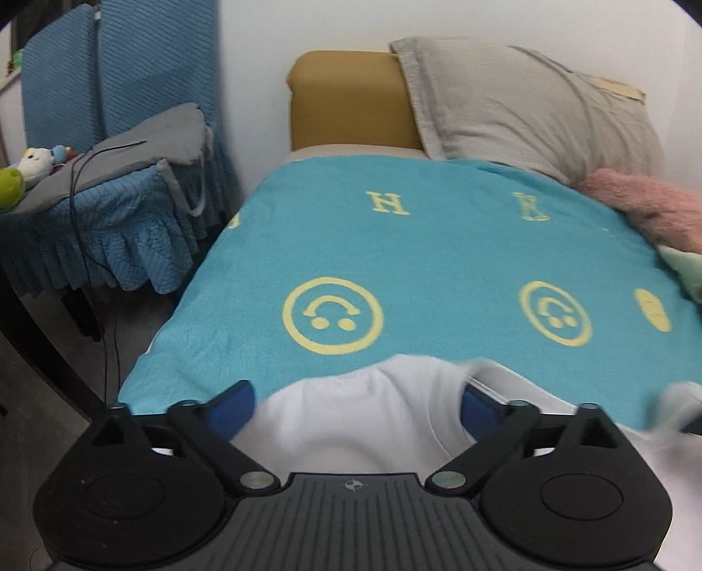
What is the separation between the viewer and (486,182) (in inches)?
13.81

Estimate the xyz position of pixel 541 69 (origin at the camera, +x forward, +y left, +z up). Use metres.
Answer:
(0.407, -0.346, 0.435)

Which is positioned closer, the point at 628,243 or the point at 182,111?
the point at 628,243

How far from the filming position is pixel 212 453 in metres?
0.067

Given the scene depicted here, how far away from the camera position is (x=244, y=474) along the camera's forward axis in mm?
61

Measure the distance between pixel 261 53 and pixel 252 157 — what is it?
287 mm

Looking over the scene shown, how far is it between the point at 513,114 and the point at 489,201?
0.851ft

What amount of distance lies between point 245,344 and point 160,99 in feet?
2.663

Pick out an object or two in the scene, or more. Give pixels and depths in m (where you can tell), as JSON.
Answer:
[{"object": "white garment", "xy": [351, 422]}, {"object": "grey pillow", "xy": [527, 101], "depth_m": 0.424}, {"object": "teal blanket", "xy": [395, 246], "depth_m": 0.255}, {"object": "blue-covered chair", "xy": [110, 211], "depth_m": 0.420}, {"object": "mustard headboard", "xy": [351, 97], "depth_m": 0.524}]

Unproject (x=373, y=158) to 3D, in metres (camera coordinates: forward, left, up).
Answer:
(0.390, -0.024, 0.188)

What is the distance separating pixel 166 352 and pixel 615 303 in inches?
14.00

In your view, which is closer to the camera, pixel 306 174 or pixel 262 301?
pixel 262 301

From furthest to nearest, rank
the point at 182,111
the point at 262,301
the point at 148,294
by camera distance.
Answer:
the point at 148,294, the point at 182,111, the point at 262,301

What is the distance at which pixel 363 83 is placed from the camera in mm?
505

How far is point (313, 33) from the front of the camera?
1.778 ft

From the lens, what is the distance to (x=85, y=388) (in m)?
0.431

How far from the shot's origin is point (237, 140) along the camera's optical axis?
2.445 ft

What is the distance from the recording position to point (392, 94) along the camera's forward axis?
1.668 ft
